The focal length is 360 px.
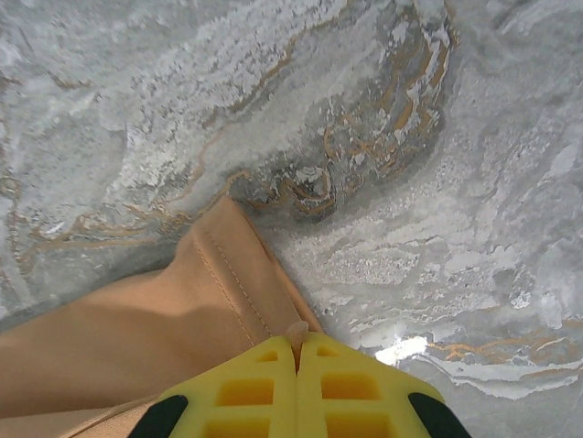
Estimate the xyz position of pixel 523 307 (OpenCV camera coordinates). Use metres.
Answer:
(0.106, 0.040, 0.161)

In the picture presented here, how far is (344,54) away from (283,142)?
0.046 m

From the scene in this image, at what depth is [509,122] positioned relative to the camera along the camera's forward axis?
153 mm

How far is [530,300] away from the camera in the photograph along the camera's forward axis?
0.527 feet

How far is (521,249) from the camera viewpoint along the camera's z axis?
159 millimetres

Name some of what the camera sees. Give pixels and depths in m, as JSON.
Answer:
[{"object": "stitched hem", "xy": [228, 246], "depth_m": 0.148}]

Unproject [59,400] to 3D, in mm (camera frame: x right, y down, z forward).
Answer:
(-110, 87, 169)

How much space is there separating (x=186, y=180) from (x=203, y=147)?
0.66 inches

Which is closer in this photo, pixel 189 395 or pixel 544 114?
pixel 189 395

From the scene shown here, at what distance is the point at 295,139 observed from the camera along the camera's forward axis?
6.18 inches

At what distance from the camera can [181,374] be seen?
0.528 ft

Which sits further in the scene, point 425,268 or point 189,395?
point 425,268

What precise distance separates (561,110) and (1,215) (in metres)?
0.255

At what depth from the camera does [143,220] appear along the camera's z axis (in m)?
0.163

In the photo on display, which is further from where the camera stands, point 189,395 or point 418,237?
point 418,237

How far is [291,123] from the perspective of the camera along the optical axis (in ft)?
0.513

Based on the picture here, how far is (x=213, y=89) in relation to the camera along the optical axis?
15.6cm

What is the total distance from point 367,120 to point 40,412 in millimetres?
205
